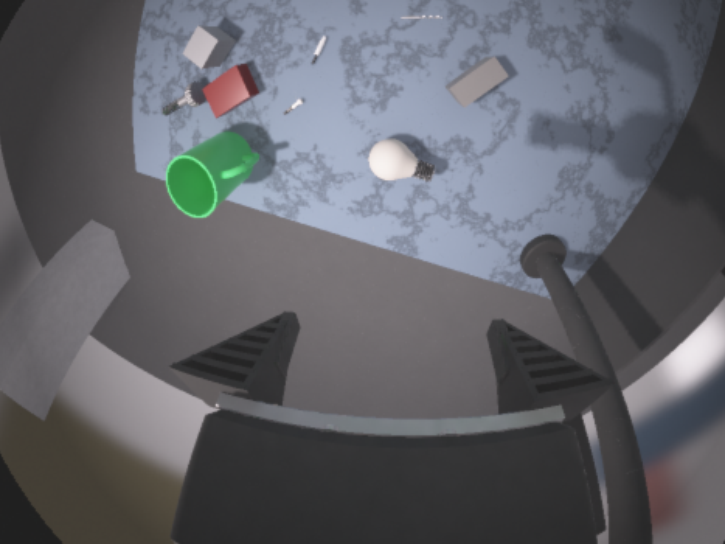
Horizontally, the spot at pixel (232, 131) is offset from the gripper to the left.
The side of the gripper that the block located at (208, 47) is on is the left.
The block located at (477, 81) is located 28 centimetres from the end effector's fingertips.
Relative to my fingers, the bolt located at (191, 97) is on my left.
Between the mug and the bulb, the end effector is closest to the bulb.
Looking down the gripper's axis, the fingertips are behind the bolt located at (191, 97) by 26 centimetres.
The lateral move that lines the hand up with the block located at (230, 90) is 22 centimetres left.
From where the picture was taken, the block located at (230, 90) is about 28 centimetres away.
